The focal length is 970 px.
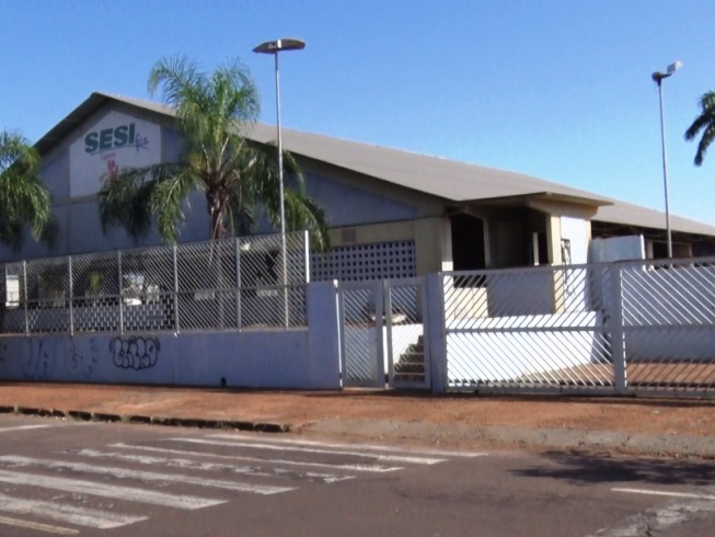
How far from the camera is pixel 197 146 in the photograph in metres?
22.0

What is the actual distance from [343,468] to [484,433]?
10.0ft

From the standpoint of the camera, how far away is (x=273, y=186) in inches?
888

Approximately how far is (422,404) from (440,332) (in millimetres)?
1662

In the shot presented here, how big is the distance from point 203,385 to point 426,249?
7.17 meters

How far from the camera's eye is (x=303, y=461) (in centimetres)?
1093

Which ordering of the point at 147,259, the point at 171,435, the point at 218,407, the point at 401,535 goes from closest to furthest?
the point at 401,535, the point at 171,435, the point at 218,407, the point at 147,259

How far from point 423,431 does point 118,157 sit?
65.8 feet

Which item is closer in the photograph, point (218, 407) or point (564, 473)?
point (564, 473)

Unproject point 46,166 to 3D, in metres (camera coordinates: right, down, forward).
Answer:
(-10.65, -3.51, 32.70)

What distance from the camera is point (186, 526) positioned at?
7644mm

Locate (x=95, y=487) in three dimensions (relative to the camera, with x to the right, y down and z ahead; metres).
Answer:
(-2.57, 2.15, 9.40)

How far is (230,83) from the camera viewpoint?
22.2 m

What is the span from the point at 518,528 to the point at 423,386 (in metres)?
9.76

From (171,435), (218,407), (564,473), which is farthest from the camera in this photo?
(218,407)

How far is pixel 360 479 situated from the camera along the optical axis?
971 centimetres

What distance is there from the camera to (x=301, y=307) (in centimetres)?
1868

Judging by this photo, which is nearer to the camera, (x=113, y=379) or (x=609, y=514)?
(x=609, y=514)

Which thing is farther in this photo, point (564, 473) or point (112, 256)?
point (112, 256)

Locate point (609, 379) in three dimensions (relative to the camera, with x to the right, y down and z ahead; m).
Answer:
(3.99, 1.76, 15.47)

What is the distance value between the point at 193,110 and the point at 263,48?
255 cm

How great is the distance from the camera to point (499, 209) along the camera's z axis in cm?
2639

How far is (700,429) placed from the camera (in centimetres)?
1233
